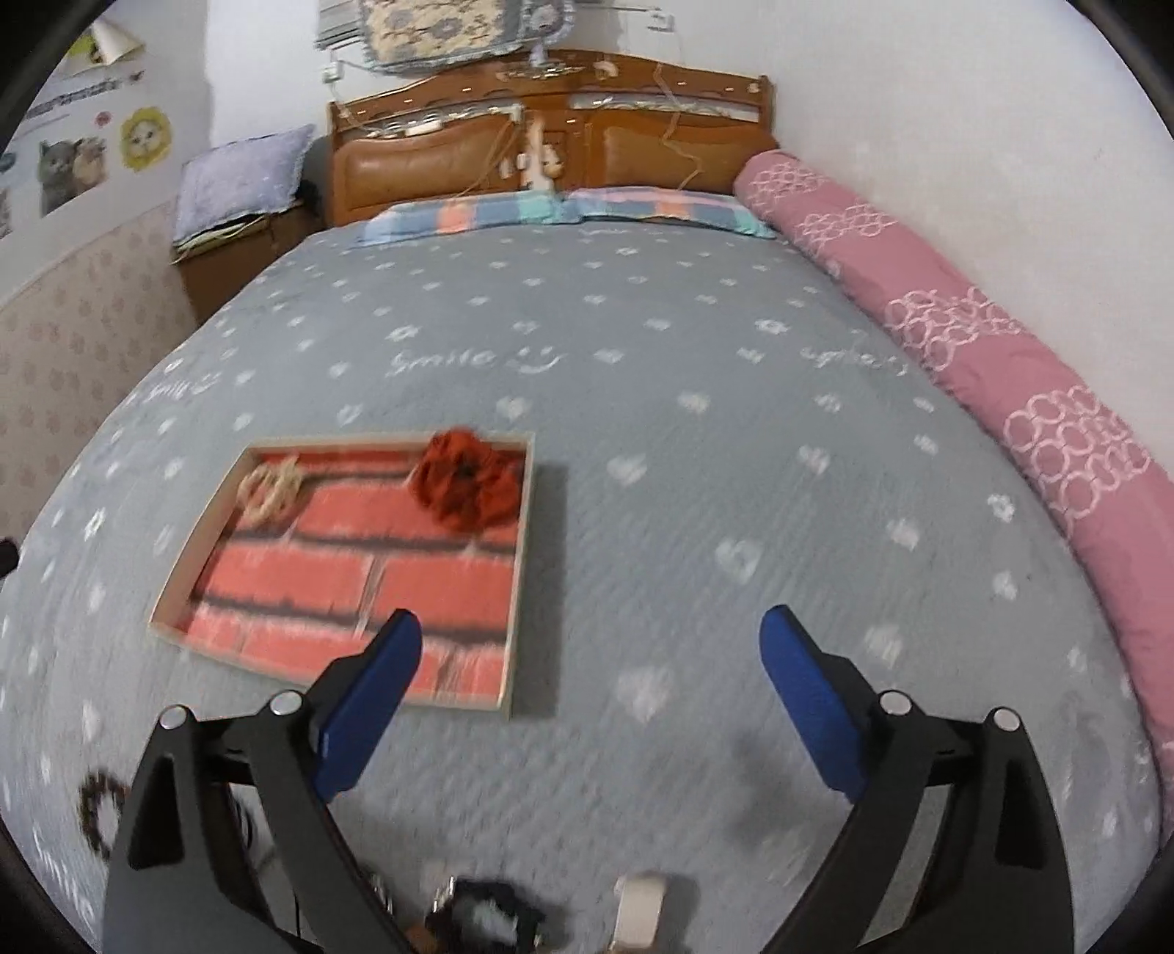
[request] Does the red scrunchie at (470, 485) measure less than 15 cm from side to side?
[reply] yes
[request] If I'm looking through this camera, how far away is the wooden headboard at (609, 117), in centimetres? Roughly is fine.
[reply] 129 cm
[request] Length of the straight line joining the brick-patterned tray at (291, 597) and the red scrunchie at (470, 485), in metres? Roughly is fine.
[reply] 0.18 m
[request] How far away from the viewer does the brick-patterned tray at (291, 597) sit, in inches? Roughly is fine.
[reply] 12 in
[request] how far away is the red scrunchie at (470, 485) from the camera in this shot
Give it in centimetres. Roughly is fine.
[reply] 36 cm
